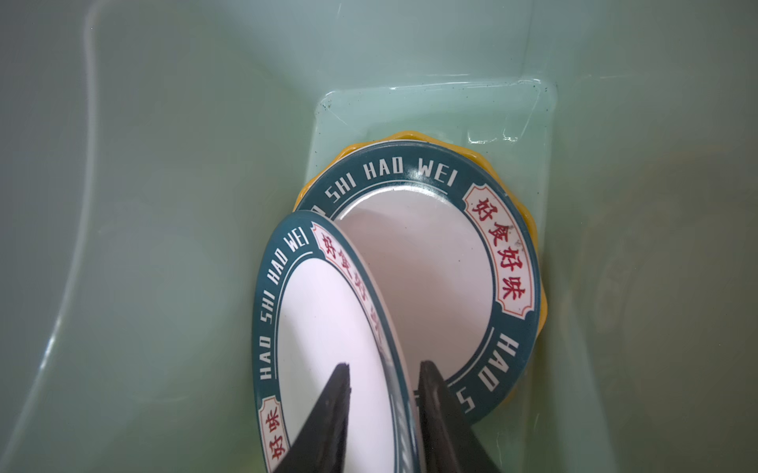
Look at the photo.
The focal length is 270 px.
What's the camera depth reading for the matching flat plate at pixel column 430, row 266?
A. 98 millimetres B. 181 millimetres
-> B.
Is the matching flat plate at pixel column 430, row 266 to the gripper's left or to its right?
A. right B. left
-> A.
